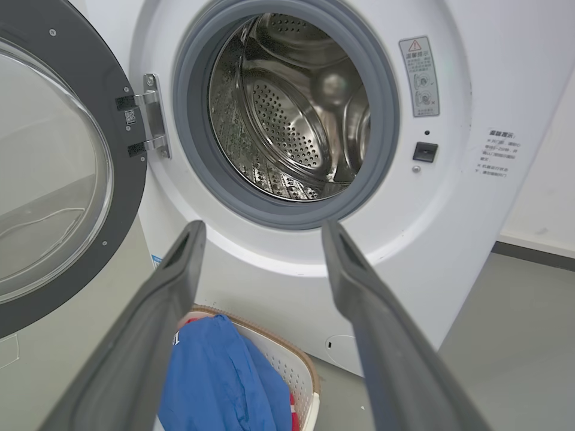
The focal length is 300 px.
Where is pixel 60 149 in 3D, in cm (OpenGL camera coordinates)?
(-32.7, 9.6, -39.0)

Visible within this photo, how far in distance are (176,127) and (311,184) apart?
16.85 inches

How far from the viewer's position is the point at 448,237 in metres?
0.38

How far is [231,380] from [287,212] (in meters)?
0.29

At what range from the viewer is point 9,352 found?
1.971 ft

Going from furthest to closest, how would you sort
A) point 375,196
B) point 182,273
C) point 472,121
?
point 375,196 > point 472,121 > point 182,273

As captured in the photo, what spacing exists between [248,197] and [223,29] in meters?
0.26

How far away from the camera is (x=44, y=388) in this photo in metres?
0.55

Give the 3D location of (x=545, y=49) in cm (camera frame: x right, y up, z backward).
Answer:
(21.9, 14.1, -26.0)

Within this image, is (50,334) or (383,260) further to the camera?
(50,334)

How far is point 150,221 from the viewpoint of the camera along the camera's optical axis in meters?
0.61

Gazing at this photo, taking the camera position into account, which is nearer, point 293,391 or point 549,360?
point 293,391

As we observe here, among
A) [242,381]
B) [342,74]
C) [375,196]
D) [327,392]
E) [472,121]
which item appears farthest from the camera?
[342,74]

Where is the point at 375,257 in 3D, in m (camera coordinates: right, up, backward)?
(0.124, -0.059, -0.439)

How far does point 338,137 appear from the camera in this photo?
778 mm

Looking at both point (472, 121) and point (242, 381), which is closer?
point (472, 121)

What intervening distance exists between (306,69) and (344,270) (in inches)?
28.68

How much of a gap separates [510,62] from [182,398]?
0.59m

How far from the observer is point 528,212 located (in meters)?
0.87

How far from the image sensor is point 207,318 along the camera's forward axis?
0.53 meters

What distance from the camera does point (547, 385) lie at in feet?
2.06

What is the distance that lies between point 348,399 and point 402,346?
2.005ft

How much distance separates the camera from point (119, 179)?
455 millimetres
